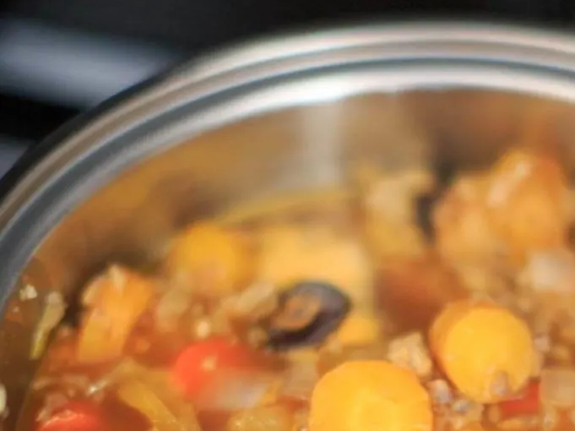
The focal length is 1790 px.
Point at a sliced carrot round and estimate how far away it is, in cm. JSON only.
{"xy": [369, 419], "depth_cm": 40.4}
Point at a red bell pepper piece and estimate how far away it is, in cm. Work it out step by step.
Pixel: (208, 362)
Edges: (171, 379), (248, 346)
Apparent span = √((248 - 171)² + (379 - 346)²) = 84 px
Actual span ≈ 2.0 cm
Distance from the camera = focal length · actual span / apparent span = 1790 · 2.0 / 84 = 42.6 cm
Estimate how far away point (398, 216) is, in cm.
46.5
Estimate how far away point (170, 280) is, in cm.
44.9
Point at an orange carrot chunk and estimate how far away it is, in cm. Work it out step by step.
Pixel: (482, 350)
Edges: (438, 313), (525, 384)
Apparent span = √((525 - 438)² + (384 - 313)²) = 112 px
Actual span ≈ 2.6 cm
Distance from the camera = focal length · actual span / apparent span = 1790 · 2.6 / 112 = 41.6 cm
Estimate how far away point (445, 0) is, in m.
0.469
